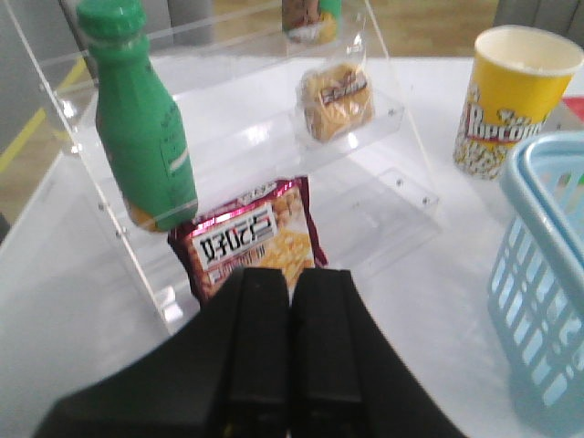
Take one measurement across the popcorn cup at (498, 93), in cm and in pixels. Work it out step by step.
Real size: about 10.2 cm
Edges: (471, 77), (544, 122)
Size in pixels = sqrt((544 - 471)^2 + (122 - 77)^2) = 86 px
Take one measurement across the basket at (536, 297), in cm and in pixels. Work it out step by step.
Real size: about 22.8 cm
Edges: (536, 137), (536, 402)
Size in pixels = 402 - 137 = 265 px
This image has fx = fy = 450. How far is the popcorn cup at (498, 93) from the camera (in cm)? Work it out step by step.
Distance = focal length * real size / size in pixels = 450 * 10.2 / 86 = 53.4 cm
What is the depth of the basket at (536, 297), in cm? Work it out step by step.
Distance = focal length * real size / size in pixels = 450 * 22.8 / 265 = 38.7 cm
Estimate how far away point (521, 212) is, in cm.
33.3
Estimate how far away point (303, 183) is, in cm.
43.9
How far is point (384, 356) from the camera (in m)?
0.08
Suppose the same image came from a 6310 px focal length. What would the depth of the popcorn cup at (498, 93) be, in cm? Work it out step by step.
Distance = focal length * real size / size in pixels = 6310 * 10.2 / 86 = 748.4 cm
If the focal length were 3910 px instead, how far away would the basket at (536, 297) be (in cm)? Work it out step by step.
Distance = focal length * real size / size in pixels = 3910 * 22.8 / 265 = 336.4 cm
